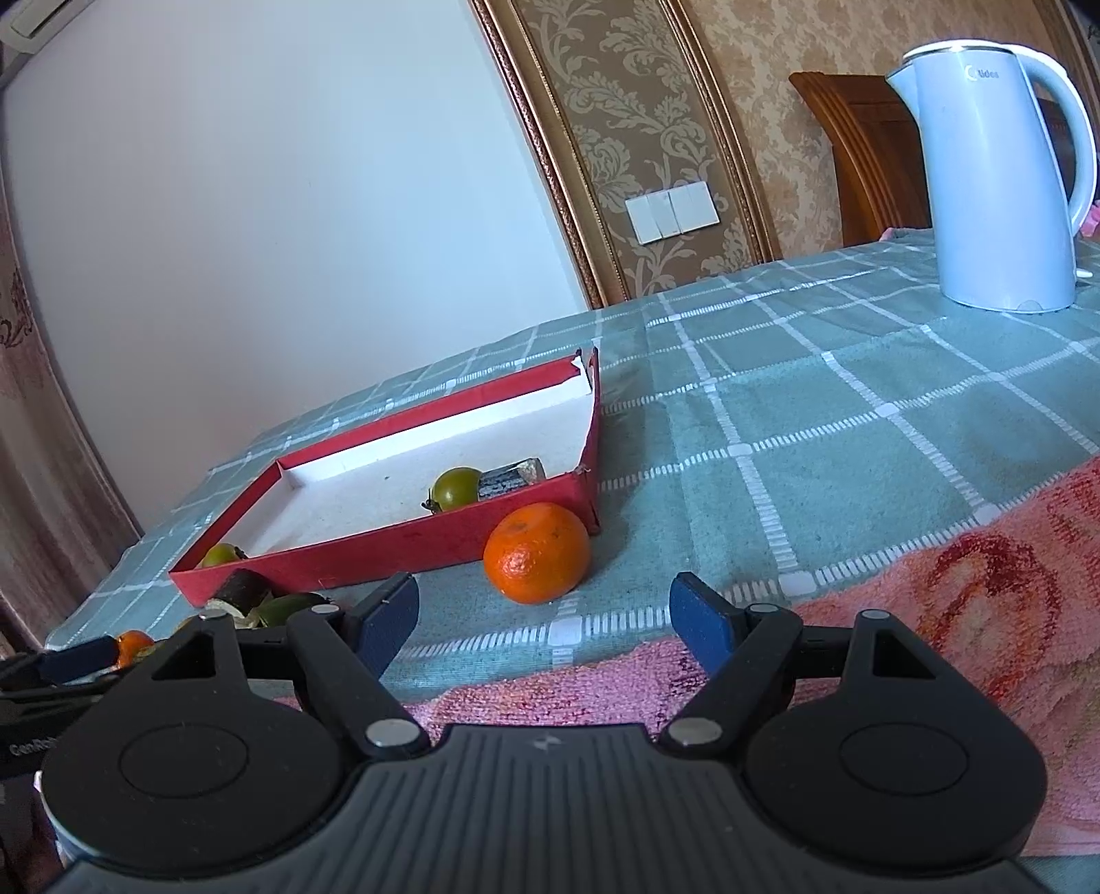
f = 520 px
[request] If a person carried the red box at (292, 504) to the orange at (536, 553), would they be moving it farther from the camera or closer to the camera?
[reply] closer
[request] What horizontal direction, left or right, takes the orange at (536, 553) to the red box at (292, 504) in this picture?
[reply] left
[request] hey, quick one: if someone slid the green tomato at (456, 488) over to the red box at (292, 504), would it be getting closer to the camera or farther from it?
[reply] farther
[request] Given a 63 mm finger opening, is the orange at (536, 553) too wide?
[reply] nope
